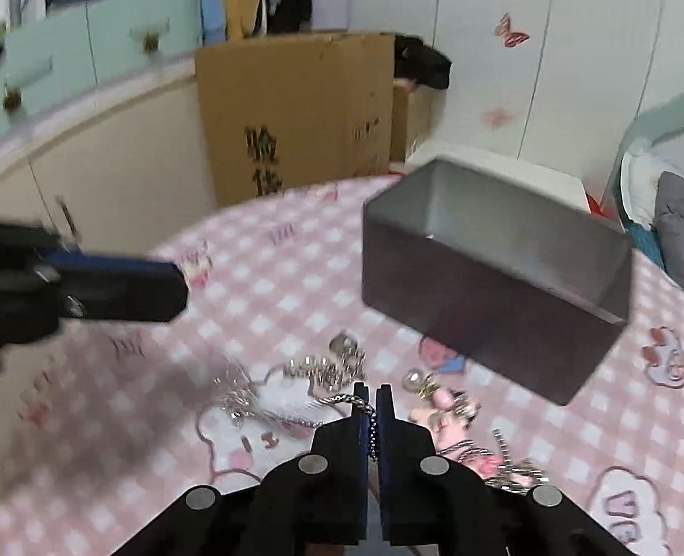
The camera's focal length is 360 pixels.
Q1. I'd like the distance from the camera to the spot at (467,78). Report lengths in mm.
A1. 1135 mm

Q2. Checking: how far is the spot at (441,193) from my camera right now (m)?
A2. 0.25 m

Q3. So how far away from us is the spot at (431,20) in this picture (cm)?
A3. 105 cm

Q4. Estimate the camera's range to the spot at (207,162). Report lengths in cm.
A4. 100 cm

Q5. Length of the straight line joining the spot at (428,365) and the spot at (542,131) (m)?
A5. 1.31 m

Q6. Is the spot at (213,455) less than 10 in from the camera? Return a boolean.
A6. true

